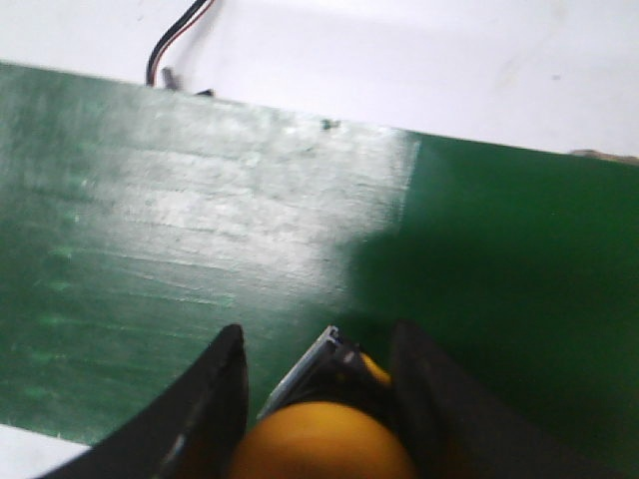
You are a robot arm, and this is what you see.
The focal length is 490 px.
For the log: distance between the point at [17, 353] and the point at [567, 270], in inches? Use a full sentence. The point at [17, 353] and the point at [567, 270] are 8.8 in apart.
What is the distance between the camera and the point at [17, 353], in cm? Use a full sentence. The point at [17, 353] has a depth from the camera of 20.6 cm.
